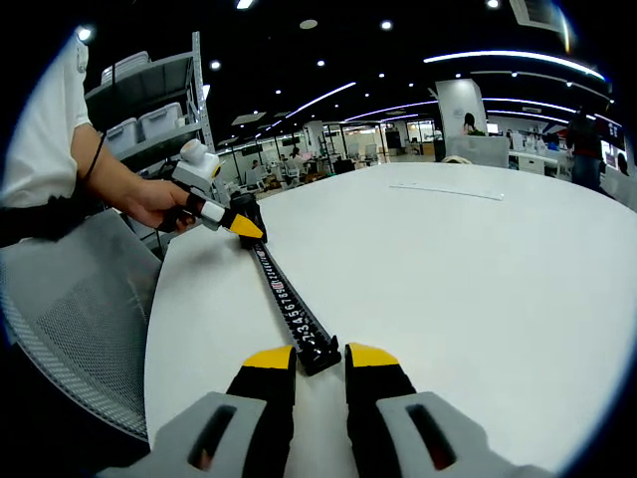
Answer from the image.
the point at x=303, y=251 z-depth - 0.9 ft
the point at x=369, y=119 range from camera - 17.0 ft
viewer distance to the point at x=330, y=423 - 0.3 ft
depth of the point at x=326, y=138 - 17.9 ft
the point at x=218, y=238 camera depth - 1.4 ft
